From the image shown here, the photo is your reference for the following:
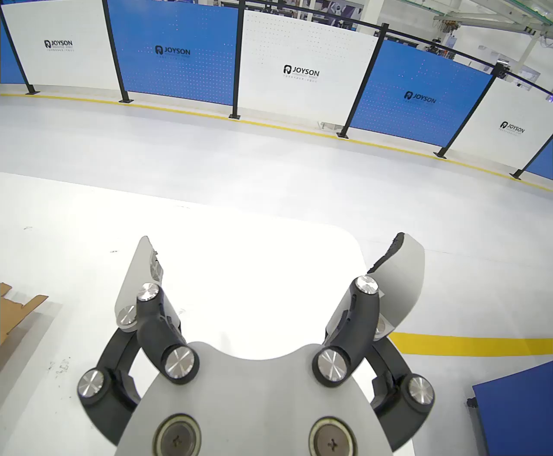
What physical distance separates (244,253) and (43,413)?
299mm

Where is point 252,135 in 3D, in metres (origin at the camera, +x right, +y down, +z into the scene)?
(-0.113, -1.013, 2.180)

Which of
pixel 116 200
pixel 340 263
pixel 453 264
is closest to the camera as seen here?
pixel 340 263

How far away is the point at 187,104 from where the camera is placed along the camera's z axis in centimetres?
241.7

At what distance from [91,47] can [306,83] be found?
233.8cm

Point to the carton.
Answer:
(18, 308)

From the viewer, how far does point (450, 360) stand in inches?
36.36

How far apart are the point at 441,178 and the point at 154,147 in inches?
115.11

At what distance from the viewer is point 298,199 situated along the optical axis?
1564mm

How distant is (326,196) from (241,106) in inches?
63.91

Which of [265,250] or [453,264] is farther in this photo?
[453,264]

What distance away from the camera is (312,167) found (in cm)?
189.8

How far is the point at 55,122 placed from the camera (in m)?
1.94

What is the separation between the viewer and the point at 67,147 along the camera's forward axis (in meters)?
1.67

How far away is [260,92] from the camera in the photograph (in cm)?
228.0

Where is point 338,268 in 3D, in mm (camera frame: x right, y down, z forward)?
(134, 67, 367)

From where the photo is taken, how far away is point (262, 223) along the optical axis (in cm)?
42.0

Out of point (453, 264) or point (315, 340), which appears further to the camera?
point (453, 264)
